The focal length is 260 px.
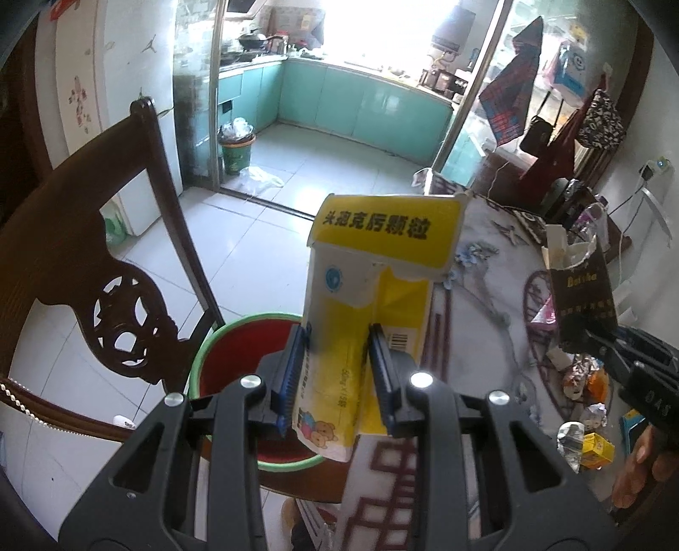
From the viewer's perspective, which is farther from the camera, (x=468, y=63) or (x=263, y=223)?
(x=468, y=63)

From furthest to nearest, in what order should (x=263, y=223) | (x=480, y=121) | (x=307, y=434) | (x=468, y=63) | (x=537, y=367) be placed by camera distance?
(x=468, y=63), (x=263, y=223), (x=480, y=121), (x=537, y=367), (x=307, y=434)

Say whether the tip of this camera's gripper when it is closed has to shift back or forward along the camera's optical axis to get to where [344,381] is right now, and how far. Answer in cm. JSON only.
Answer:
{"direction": "back", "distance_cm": 2.8}

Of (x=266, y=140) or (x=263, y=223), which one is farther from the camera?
(x=266, y=140)

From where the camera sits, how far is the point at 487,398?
6.1 centimetres

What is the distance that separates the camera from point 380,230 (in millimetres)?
92

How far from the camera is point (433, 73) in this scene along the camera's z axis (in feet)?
6.600

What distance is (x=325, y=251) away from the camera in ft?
0.345

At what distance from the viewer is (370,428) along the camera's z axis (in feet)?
0.378

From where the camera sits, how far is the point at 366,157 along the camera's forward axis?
229.7 cm

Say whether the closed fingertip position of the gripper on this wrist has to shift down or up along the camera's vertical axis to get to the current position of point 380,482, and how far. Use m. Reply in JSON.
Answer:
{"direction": "down", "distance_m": 0.196}

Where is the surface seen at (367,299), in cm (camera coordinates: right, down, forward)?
(1.1, 1.3, 9.9)

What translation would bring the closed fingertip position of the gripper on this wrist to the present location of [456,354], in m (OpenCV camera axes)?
(0.165, 0.089, 0.192)

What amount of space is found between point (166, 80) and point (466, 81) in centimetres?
256.7

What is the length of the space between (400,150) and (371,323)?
268.6cm

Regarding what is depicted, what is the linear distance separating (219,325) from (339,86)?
2402 mm

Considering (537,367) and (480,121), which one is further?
(480,121)

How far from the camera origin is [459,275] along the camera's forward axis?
42.6 centimetres

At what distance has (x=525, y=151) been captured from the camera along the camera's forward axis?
0.853 m

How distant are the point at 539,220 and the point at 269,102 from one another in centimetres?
244.7

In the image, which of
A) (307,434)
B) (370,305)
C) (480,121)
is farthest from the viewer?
(480,121)

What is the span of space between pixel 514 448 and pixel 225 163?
1948mm

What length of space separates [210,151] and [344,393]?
1.657 meters

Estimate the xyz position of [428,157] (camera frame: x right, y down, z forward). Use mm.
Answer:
(921, -1111, 2394)

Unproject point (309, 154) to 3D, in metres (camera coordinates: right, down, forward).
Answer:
(-0.247, -0.967, 2.108)

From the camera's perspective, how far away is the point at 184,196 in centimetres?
146.4

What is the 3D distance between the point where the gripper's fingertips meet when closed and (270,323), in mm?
297
